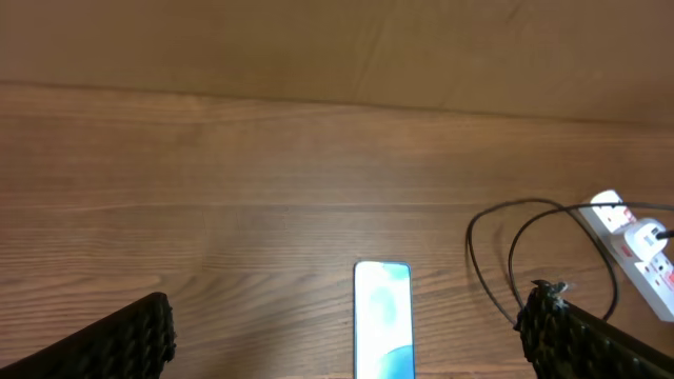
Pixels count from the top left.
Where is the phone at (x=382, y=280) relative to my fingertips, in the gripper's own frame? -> right 5.9cm, down 23.2cm, forward 28.0cm
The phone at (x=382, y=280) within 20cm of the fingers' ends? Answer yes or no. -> no
